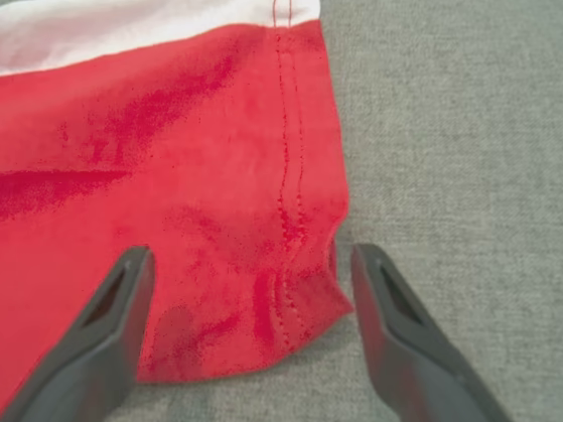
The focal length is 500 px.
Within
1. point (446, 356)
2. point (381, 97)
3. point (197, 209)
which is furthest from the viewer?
point (381, 97)

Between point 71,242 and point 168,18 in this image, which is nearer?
point 71,242

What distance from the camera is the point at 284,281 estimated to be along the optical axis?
0.431 ft

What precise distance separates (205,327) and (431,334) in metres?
0.063

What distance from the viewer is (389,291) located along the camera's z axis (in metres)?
0.093

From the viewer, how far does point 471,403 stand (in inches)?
2.85

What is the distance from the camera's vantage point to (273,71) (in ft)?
0.571

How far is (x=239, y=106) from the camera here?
0.550 ft

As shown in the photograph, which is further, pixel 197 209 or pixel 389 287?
pixel 197 209

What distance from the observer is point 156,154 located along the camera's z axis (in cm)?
16.0

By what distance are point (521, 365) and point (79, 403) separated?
10.6 centimetres

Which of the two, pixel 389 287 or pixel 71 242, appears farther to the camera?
pixel 71 242

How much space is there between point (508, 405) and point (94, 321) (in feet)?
0.321

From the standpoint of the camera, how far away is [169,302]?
0.131m

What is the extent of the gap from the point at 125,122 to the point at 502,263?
0.122m

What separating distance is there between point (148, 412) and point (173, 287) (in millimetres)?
33

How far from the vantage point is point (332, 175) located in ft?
0.488

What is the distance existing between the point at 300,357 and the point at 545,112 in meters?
0.116

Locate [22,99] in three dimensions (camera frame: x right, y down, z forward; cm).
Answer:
(-9.2, -4.0, 16.9)

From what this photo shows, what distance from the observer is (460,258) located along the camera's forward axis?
143mm

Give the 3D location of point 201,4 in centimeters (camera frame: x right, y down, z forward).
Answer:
(-3.0, -7.8, 18.6)

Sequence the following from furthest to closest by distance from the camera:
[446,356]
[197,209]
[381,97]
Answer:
[381,97], [197,209], [446,356]

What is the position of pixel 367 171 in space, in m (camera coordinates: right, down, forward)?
(0.027, -0.012, 0.162)
